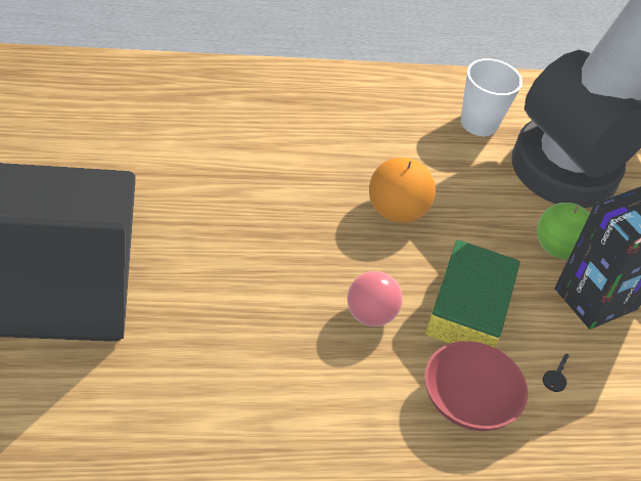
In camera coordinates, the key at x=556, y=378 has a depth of 1117 millimetres.
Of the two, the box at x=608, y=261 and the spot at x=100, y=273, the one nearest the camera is the spot at x=100, y=273.
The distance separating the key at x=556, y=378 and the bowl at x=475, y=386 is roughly 90 millimetres.
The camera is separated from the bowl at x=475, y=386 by 1093 millimetres.
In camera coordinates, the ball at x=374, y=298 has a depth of 1090 millimetres.
